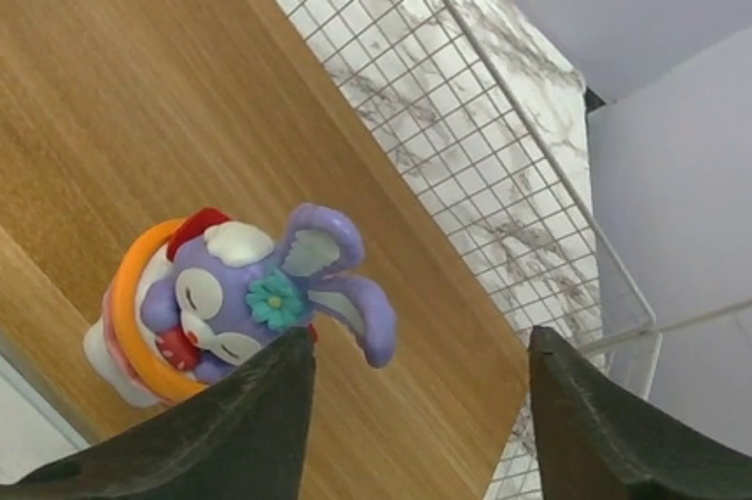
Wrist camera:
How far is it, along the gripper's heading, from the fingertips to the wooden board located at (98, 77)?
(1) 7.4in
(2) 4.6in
2
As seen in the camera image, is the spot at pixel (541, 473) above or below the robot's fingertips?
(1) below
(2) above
1
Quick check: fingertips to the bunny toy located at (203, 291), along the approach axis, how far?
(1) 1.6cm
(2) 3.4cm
1
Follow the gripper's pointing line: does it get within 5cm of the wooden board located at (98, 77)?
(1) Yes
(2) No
2
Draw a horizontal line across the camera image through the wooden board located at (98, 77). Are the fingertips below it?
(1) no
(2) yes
2
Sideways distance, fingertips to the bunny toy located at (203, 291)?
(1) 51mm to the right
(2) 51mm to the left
2
